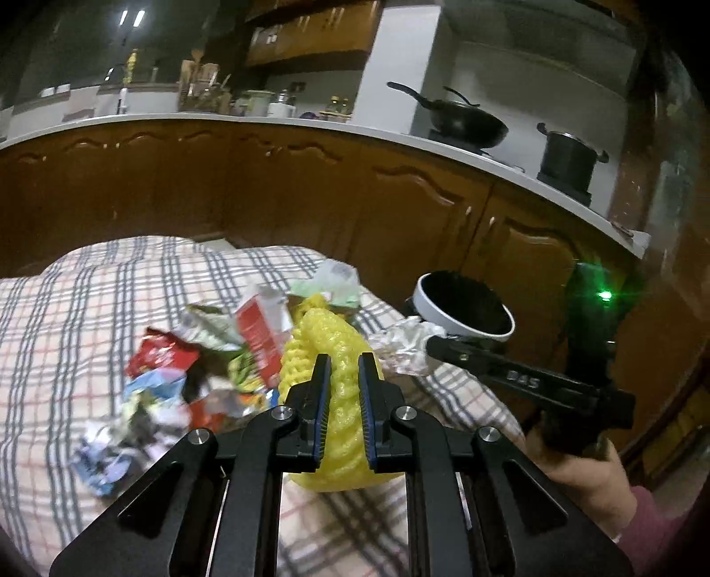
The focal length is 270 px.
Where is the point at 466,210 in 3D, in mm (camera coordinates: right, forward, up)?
(348, 688, 230)

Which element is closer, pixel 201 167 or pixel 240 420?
pixel 240 420

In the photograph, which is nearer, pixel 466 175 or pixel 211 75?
pixel 466 175

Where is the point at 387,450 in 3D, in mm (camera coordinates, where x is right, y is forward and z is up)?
(13, 66, -43)

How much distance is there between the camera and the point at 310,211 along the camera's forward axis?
1.076 meters

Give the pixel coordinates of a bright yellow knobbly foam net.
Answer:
[334, 353]

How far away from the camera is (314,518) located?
0.151 metres

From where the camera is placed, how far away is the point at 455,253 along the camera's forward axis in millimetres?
745

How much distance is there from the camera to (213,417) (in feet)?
0.564

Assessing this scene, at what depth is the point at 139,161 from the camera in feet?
3.217

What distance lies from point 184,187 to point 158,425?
58.89 inches

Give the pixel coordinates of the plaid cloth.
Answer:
(66, 311)

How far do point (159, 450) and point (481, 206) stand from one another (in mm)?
805

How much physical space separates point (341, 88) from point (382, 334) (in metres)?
1.776

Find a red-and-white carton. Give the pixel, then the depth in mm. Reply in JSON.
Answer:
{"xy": [259, 329], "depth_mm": 238}

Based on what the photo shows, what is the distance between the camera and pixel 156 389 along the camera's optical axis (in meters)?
0.163

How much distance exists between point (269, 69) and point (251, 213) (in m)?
1.340

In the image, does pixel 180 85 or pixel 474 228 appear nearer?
pixel 474 228

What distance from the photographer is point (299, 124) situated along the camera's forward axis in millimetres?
972

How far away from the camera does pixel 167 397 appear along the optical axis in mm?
166
